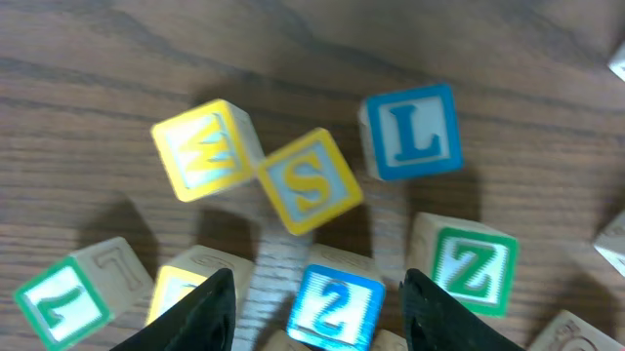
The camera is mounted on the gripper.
Query: From the viewpoint of someone facing the lens, which side is the cube at pixel (205,139) on when compared to the yellow block at pixel (307,179), left or right?
Result: right
Query: To grab the blue block at pixel (408,121) from the side while staying clear of the cube at pixel (205,139), approach from its left or right side, camera's view?
Result: right
Query: Setting something down next to the yellow block at pixel (307,179) but not between the yellow block at pixel (307,179) and the blue block at pixel (408,121), which side of the yellow block at pixel (307,179) should it go, right or left?
Result: left
